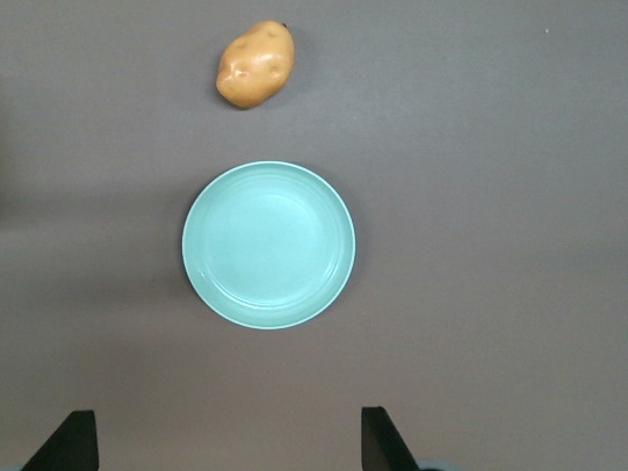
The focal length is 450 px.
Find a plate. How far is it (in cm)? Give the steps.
Location: (268, 238)
Endpoints: (182, 245), (354, 245)
Size in the image = 354 - 182 = 172 px
Physical size: about 19.9 cm
Depth = focal length * physical size / size in the image = 450 * 19.9 / 172 = 52.1 cm
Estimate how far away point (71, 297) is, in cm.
54.5
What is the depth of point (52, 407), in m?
0.579
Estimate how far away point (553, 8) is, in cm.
47.8
